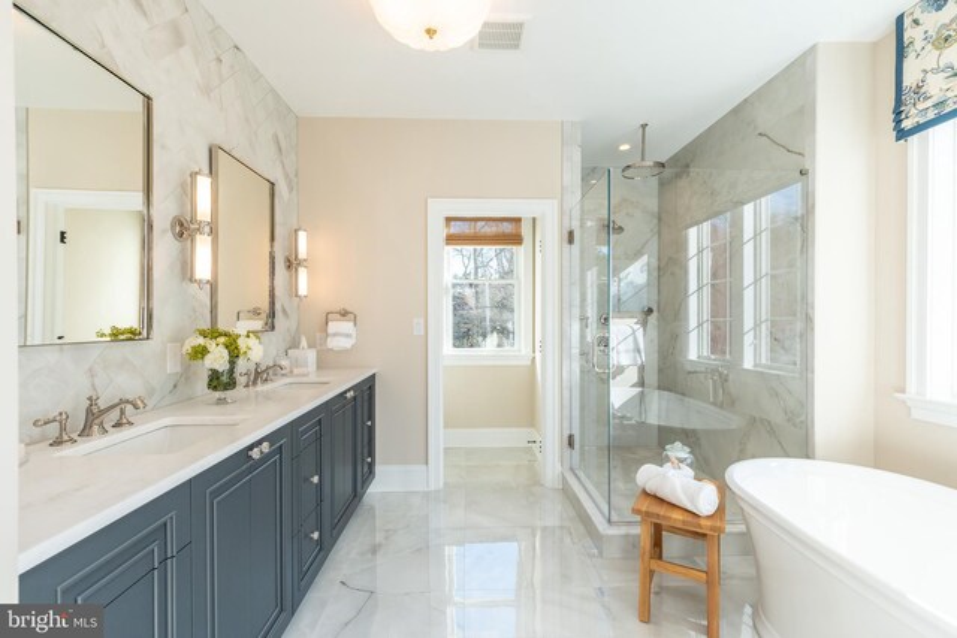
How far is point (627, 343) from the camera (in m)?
3.035
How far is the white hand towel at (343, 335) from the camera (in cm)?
315.4
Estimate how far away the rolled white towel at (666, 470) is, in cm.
206.4
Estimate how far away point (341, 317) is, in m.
3.240
